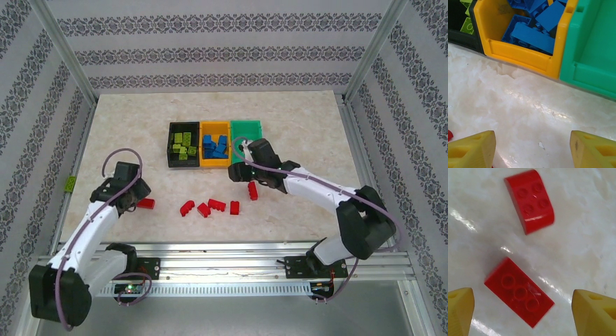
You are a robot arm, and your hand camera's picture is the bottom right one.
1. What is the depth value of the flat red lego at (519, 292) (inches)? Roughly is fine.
Roughly 6 in from the viewpoint.
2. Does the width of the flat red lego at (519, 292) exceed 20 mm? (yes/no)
yes
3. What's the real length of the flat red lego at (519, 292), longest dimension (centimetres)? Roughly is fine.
About 6 cm.
